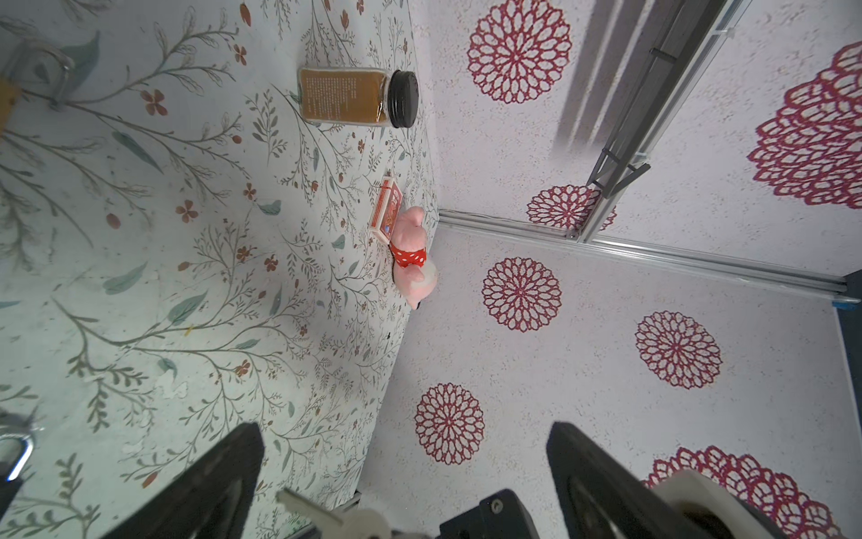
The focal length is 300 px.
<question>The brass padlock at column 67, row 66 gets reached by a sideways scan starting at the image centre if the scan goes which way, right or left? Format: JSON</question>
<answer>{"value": "left"}</answer>
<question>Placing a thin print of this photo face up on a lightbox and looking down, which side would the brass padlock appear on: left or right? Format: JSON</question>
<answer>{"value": "left"}</answer>
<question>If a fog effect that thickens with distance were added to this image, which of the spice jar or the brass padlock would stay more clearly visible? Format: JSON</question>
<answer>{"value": "the brass padlock"}</answer>
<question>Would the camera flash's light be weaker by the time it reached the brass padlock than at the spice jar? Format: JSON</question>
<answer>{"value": "no"}</answer>
